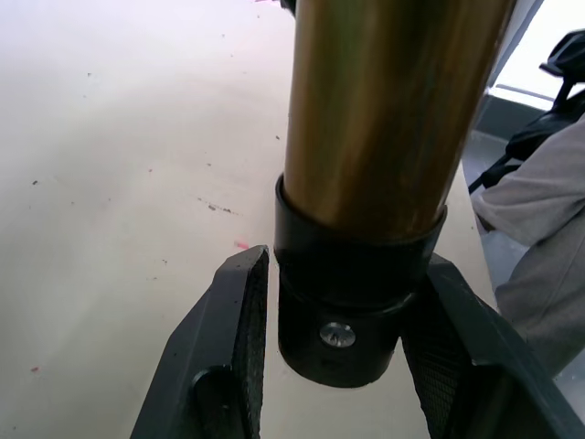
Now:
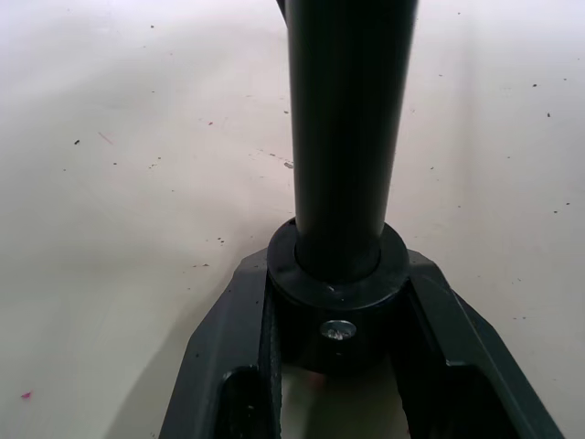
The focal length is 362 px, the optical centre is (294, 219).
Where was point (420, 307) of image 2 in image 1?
on the gripper
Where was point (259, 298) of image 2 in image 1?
on the gripper
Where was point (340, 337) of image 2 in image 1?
on the gripper
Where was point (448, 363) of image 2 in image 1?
on the gripper
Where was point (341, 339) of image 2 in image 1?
on the gripper
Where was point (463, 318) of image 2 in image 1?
on the gripper
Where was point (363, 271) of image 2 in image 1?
on the gripper
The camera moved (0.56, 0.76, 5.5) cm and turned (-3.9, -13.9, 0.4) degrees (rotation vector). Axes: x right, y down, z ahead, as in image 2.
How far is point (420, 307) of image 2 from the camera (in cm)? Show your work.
Match in image 1: it moves with the camera, so can't triangulate
Depth ≈ 6.6 cm
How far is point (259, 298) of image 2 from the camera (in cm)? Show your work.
Match in image 1: it moves with the camera, so can't triangulate
Depth ≈ 6.8 cm
